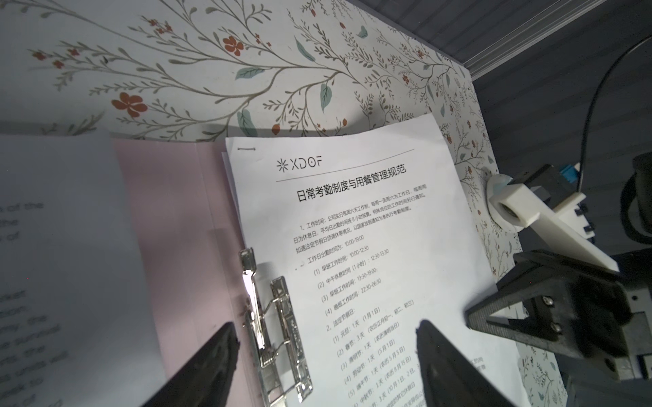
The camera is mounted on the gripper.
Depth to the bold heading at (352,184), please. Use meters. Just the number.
0.207
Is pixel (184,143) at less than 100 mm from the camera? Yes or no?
no
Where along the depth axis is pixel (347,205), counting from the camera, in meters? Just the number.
0.199
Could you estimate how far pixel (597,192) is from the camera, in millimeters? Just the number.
461
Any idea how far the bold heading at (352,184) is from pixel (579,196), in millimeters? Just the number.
181
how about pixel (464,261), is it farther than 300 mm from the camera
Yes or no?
no
